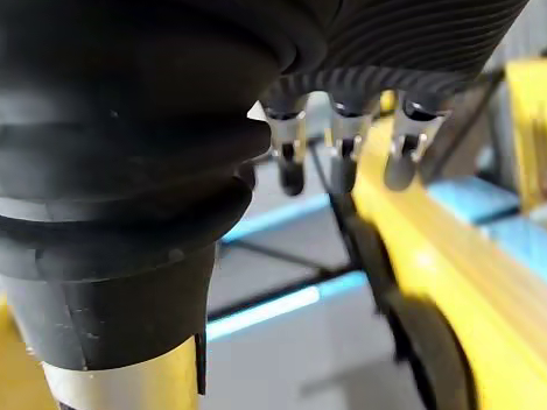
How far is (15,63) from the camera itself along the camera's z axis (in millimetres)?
45

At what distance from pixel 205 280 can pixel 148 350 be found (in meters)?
0.017

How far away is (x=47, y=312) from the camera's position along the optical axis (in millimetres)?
63

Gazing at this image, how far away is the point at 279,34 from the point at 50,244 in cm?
5.1

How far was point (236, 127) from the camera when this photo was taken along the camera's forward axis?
0.213 ft

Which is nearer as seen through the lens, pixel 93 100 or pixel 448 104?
pixel 93 100

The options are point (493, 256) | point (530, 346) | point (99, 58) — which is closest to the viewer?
point (99, 58)

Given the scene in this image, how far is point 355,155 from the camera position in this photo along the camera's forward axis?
0.489ft

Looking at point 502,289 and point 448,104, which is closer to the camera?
point 448,104

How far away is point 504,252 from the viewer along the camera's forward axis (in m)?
0.269

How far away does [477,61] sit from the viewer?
8.8 centimetres

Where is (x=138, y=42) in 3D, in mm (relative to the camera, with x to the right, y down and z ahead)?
(-17, -21, 48)

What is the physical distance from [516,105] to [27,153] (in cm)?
102.0

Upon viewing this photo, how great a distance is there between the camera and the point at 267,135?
73 millimetres

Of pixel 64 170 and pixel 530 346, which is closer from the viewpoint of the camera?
pixel 64 170

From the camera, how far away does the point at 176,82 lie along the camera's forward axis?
0.175 ft

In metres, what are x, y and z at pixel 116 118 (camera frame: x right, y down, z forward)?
(-0.022, -0.012, 0.051)

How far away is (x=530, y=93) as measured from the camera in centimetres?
77.2

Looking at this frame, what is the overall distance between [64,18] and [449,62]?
0.272 ft

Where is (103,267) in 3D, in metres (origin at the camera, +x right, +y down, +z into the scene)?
(-0.027, 0.010, 0.057)

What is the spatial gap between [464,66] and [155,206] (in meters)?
0.083

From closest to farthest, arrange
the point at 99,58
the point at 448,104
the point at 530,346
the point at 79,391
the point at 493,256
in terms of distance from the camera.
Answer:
the point at 99,58
the point at 79,391
the point at 448,104
the point at 530,346
the point at 493,256
